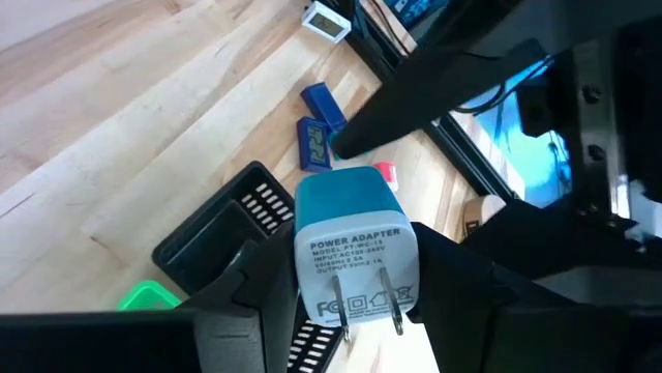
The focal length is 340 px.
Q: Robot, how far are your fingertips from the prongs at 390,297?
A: 1.0in
